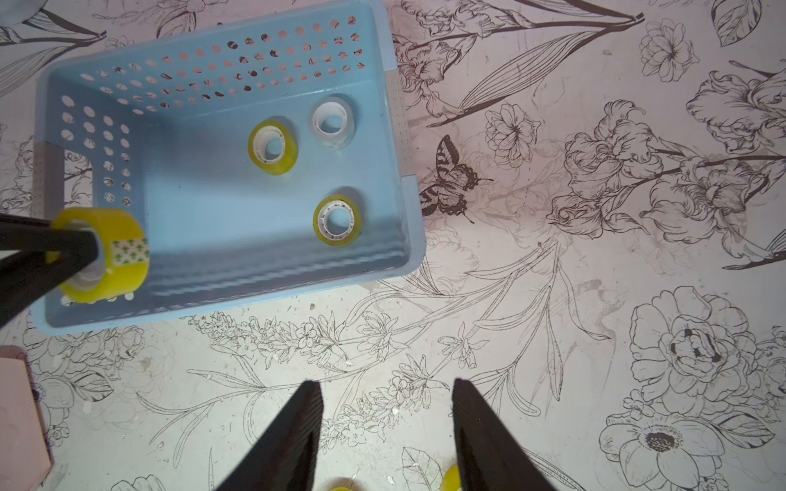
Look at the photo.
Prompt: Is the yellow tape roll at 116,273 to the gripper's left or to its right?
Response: Left.

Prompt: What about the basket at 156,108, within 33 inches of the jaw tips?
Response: Yes.

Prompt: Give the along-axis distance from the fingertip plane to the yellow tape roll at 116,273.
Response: 2.4 inches.

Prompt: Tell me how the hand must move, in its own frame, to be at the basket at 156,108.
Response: 9.6 inches left / 3.0 inches up / 9.9 inches forward.

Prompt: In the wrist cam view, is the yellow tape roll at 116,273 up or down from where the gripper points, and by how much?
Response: 0.3 inches up.

